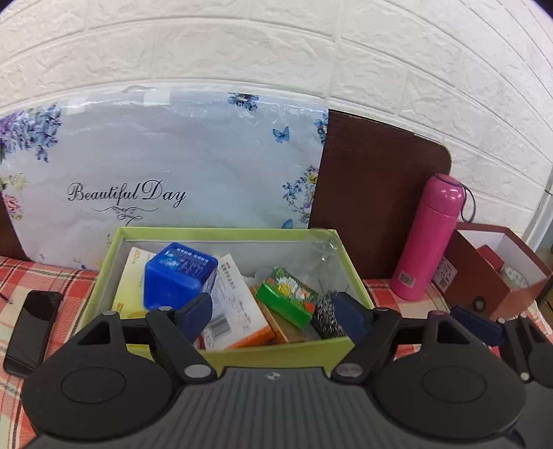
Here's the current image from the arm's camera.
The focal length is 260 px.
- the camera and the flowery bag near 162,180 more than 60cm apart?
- No
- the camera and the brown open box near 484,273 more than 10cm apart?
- Yes
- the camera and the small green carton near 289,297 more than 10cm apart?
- Yes
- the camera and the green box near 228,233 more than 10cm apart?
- Yes
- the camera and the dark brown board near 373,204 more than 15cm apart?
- Yes
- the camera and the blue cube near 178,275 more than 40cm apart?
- No
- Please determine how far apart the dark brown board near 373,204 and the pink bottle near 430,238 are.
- Approx. 9.7cm
